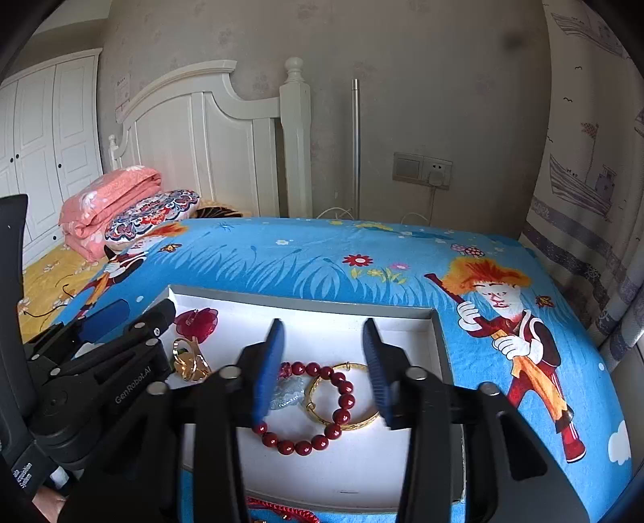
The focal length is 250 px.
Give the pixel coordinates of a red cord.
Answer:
[278, 509]

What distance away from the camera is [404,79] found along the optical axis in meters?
0.535

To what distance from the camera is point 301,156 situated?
0.719 meters

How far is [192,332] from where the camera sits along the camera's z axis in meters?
0.208

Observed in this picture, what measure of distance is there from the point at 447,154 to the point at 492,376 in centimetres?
63.8

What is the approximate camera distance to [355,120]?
58.0 cm

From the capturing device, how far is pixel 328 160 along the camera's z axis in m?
0.753

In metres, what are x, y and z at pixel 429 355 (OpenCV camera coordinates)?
(0.096, 0.080, 0.200)

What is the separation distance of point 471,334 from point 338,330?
14.4 cm

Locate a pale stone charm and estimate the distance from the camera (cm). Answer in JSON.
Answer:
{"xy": [287, 396], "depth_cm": 16.6}

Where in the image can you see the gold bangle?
(354, 419)

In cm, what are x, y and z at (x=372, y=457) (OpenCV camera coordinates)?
(3.4, 13.3, 13.2)

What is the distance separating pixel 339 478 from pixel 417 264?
0.955 ft

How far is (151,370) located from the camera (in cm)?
8.9

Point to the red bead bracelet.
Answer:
(318, 406)

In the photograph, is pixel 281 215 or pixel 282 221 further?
pixel 281 215

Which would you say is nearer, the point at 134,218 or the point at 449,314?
the point at 449,314

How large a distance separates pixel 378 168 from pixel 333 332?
0.622m

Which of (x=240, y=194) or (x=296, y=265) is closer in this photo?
(x=296, y=265)

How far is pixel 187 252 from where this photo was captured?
0.382 m

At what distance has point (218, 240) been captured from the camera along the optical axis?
0.411 meters
